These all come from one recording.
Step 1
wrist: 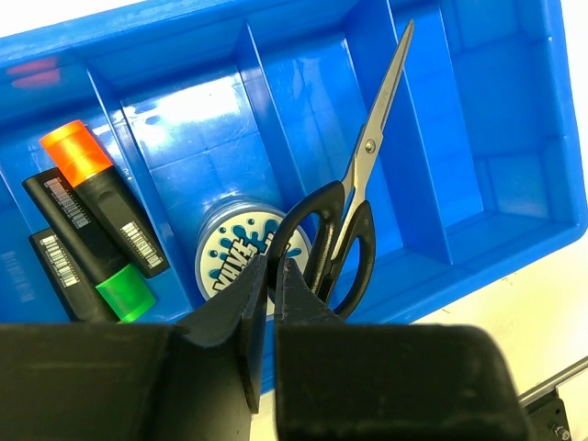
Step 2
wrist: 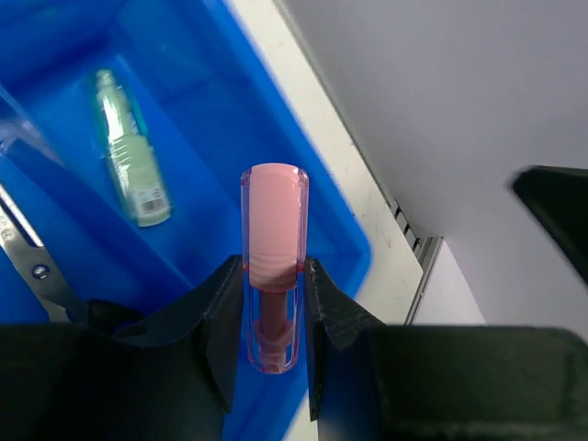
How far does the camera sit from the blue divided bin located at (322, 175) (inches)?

approximately 7.8 inches

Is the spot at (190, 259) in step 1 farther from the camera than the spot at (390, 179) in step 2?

nope

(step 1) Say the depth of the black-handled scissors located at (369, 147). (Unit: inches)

approximately 6.8 inches

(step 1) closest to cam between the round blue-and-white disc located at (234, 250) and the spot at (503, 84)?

the round blue-and-white disc located at (234, 250)

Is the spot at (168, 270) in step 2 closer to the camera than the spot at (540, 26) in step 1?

yep

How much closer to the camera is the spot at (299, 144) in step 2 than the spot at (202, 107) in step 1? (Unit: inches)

2.1 inches

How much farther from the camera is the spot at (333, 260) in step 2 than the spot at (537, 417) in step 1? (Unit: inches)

7.8 inches

